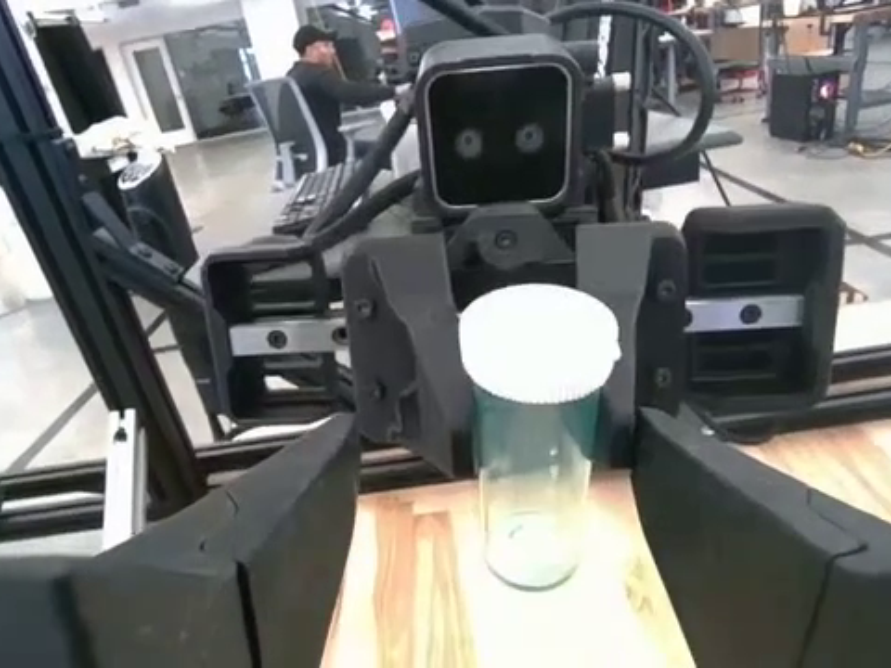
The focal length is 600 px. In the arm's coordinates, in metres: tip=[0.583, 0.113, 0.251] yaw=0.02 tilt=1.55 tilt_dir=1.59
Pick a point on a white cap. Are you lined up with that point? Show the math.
White cap: at (537, 331)
Going straight down, the gripper lands at: (498, 439)
Error right in the image ≈ 0.010 m
Error up in the image ≈ -0.002 m
Image right, in the arm's axes = (cos(yaw), sin(yaw)) = (cos(0.02), sin(0.02)) = (1.000, 0.020)
Image up, in the arm's axes = (-sin(yaw), cos(yaw)) = (-0.020, 1.000)
Move = error right × image right + error up × image up = 0.010 × (1.000, 0.020) + (-0.002) × (-0.020, 1.000) = (0.010, -0.002) m
Goal = tip + move = (0.583, 0.113) + (0.010, -0.002) = (0.593, 0.111) m
Length of the move = √(0.010² + (-0.002)²) = 0.010 m
Lined up (within 0.02 m)? 0.010 < 0.02, so yes
